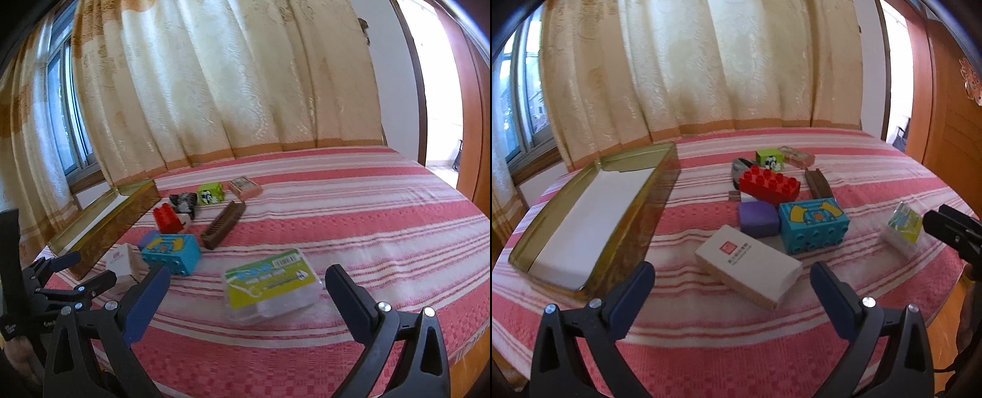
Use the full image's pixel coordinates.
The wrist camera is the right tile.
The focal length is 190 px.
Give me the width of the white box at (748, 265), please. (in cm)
4.3 cm
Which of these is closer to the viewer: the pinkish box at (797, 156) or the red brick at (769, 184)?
the red brick
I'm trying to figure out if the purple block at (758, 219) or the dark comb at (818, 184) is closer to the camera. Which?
the purple block
